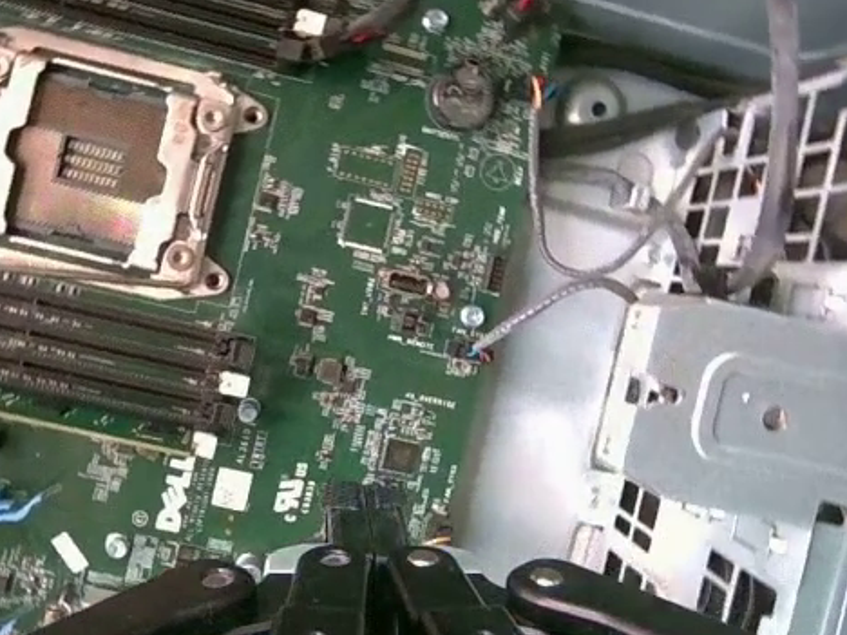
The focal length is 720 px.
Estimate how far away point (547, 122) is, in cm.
26.1
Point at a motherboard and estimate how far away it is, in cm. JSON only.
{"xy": [123, 277], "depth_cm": 22.9}
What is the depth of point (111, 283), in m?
0.232
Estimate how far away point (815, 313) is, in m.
0.187
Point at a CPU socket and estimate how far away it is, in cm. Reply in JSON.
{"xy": [87, 151], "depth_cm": 23.2}
